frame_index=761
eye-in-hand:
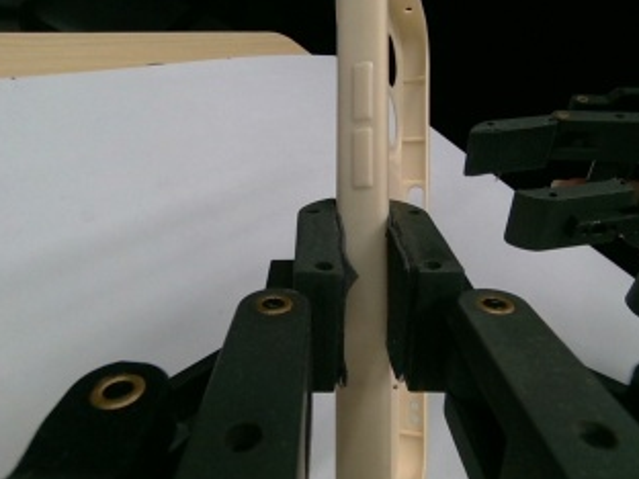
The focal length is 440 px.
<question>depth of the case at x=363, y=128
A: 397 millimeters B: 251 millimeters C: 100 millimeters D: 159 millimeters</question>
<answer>C</answer>
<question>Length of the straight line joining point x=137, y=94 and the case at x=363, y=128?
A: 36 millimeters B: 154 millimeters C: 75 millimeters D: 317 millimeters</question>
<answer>D</answer>
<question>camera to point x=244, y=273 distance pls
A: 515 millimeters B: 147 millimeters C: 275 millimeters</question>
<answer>C</answer>
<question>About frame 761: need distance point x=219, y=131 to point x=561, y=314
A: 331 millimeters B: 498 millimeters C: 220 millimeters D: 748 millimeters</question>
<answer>A</answer>
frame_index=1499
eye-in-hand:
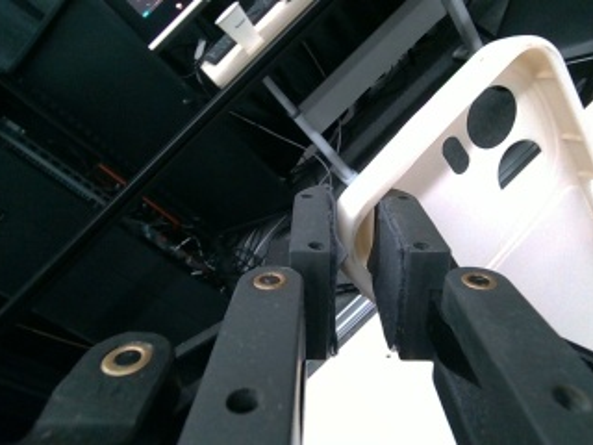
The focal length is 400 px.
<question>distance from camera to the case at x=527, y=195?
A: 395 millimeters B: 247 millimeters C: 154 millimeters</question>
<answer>C</answer>
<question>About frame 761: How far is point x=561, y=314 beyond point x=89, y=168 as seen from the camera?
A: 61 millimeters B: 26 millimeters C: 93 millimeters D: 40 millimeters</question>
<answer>C</answer>
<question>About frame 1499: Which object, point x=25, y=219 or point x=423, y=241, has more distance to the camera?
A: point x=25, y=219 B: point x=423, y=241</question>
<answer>A</answer>
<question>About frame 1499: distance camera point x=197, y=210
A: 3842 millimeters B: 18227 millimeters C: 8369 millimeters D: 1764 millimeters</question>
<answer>D</answer>
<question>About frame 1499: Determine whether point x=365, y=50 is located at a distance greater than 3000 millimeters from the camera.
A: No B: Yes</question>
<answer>A</answer>
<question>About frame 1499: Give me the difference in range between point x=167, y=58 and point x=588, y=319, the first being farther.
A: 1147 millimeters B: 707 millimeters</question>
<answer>A</answer>
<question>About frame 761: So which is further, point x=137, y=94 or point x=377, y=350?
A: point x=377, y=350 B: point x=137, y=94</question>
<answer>B</answer>
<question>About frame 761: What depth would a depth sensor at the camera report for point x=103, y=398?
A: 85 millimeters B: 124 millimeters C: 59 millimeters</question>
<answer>C</answer>
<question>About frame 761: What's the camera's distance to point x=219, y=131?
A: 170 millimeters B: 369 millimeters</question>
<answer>B</answer>
